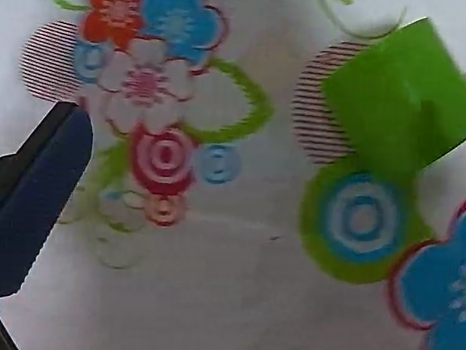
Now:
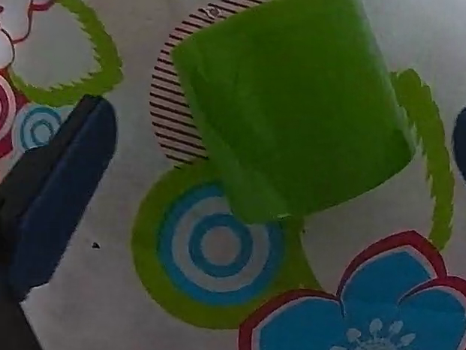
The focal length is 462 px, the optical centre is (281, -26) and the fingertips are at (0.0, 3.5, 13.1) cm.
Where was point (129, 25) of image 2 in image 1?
[270, 75]
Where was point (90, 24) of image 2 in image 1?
[240, 78]
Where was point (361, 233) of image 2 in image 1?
[457, 192]
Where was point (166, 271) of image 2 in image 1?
[329, 245]
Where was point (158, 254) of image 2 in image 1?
[321, 234]
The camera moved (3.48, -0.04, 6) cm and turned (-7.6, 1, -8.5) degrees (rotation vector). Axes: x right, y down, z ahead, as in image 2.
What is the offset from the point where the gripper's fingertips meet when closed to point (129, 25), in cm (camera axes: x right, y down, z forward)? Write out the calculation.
Match in image 1: (270, 75)
Lens distortion: small
With the camera's turn undone = (270, 75) rotated by (7.6, -1, 8.5) degrees = (252, 9)
Parallax in x = 252 − 129 = 123 px
Pixels from centre = 252 − 281 = -29 px
Depth = (focal length × move right − pixels from centre × move ahead) ÷ parallax = (462 × 3.48 − (-29) × 6) ÷ 123 = (1607.76 − (-174)) ÷ 123 = 1781.76 ÷ 123 = 14.5 cm
Right of the camera ≈ -5.0 cm
Down from the camera ≈ 1.7 cm
From the fingertips = (right, down, depth) − fingertips = (-5.0, 1.7, 14.5) − (0.0, 3.5, 13.1) = (-5.0, -1.8, 1.4) cm
If I closed now, would that point be between the fingertips? no
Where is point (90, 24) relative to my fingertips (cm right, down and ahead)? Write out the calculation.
Match in image 1: (240, 78)
Lens distortion: too large to triangulate
Depth by eye ≈ 13.6 cm
Right of the camera ≈ -6.0 cm
Down from the camera ≈ 1.6 cm
From the fingertips = (right, down, depth) − fingertips = (-6.0, 1.6, 13.6) − (0.0, 3.5, 13.1) = (-6.0, -1.9, 0.5) cm
If I closed now, would that point be between the fingertips? no
